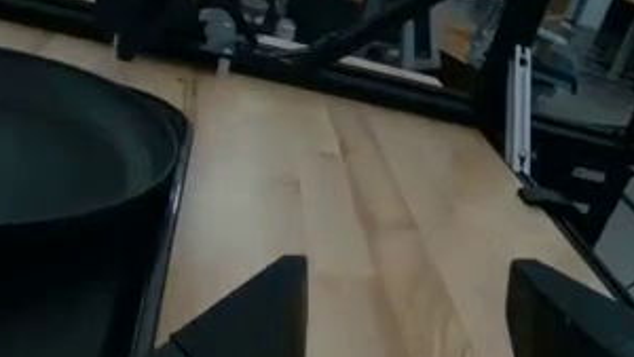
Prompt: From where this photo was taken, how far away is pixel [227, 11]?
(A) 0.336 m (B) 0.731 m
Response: B

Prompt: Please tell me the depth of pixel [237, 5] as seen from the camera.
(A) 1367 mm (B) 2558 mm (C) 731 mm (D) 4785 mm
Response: C

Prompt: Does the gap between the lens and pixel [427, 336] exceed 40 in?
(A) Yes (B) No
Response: B

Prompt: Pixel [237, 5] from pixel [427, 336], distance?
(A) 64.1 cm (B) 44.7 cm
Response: B

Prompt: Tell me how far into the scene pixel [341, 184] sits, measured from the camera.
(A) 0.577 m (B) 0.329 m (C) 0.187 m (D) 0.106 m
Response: A

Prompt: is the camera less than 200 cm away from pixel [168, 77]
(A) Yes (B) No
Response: A

